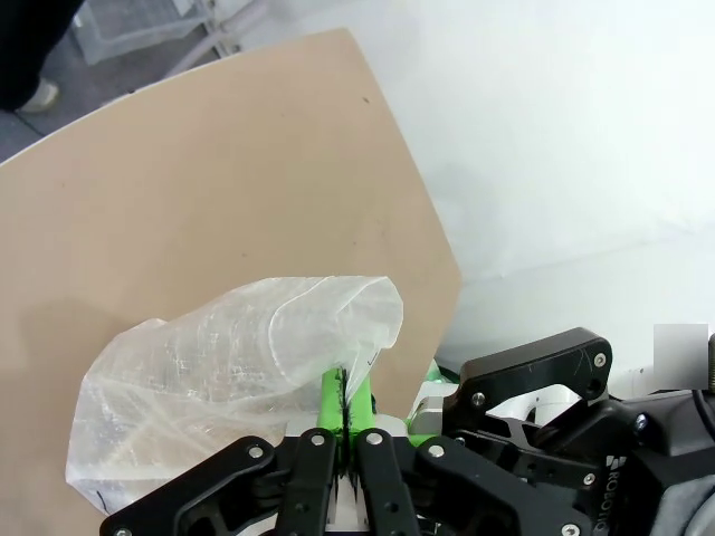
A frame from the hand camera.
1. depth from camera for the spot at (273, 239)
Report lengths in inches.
About 16.6 in from the camera.
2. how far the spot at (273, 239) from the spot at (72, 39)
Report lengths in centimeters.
Around 120.6 cm.
